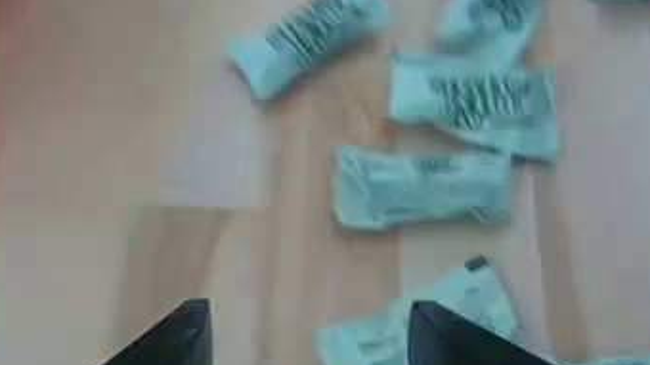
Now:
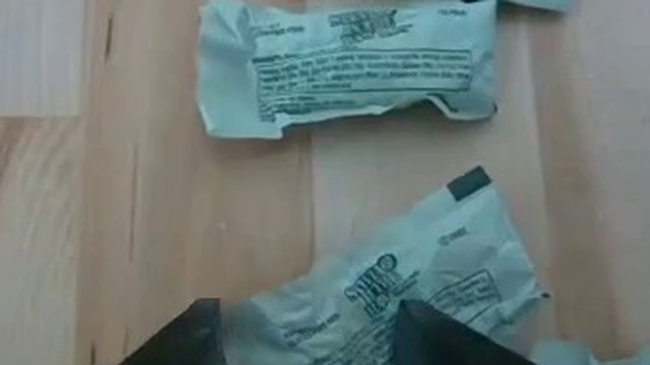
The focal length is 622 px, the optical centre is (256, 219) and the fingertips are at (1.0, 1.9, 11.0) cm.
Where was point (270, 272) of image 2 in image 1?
[371, 308]
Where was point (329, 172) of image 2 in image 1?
[409, 251]
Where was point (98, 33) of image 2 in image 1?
[273, 163]
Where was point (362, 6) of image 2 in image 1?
[430, 154]
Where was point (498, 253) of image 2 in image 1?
[494, 304]
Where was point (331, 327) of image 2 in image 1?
[401, 342]
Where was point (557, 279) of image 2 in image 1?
[547, 319]
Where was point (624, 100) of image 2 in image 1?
[590, 215]
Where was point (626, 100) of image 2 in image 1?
[592, 215]
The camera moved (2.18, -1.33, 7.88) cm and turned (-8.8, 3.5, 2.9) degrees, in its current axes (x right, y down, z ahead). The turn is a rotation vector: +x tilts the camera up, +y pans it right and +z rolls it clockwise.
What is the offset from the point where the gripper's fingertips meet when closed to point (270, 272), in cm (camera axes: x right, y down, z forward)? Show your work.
In image 1: (371, 308)
Lens distortion: small
Corrected for the turn = (371, 308) rotated by (8.8, -3.5, -2.9) degrees = (333, 207)
Disparity in y = 207 − 272 = -65 px
Pixels from centre = 207 − 219 = -12 px
Depth = (focal length × move down − pixels from centre × move ahead) / disparity = (622 × (-1.33) − (-12) × 7.88) / (-65) = (-827.26 − (-94.56)) / (-65) = -732.7 / (-65) = 11.3 cm
Right of the camera = (x − centre x) × depth / focal length = (270 − 256) × 11.3 / 622 = 0.3 cm
Down from the camera = (y − centre y) × depth / focal length = (272 − 219) × 11.3 / 622 = 1.0 cm
From the fingertips = (right, down, depth) − fingertips = (0.3, 1.0, 11.3) − (1.0, 1.9, 11.0) = (-0.7, -0.9, 0.3) cm
Would closing now pinch that exact spot? maybe
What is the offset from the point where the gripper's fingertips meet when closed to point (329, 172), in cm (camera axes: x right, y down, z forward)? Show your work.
In image 1: (409, 251)
Lens distortion: small
Corrected for the turn = (409, 251) rotated by (8.8, -3.5, -2.9) degrees = (369, 149)
Disparity in x = 369 − 329 = 40 px
Pixels from centre = 369 − 256 = 113 px
Depth = (focal length × move right − pixels from centre × move ahead) / disparity = (622 × 2.18 − 113 × 7.88) / 40 = (1355.96 − 890.44) / 40 = 465.52 / 40 = 11.6 cm
Right of the camera = (x − centre x) × depth / focal length = (329 − 256) × 11.6 / 622 = 1.4 cm
Down from the camera = (y − centre y) × depth / focal length = (172 − 219) × 11.6 / 622 = -0.9 cm
From the fingertips = (right, down, depth) − fingertips = (1.4, -0.9, 11.6) − (1.0, 1.9, 11.0) = (0.4, -2.8, 0.6) cm
Would closing now pinch that exact spot? no
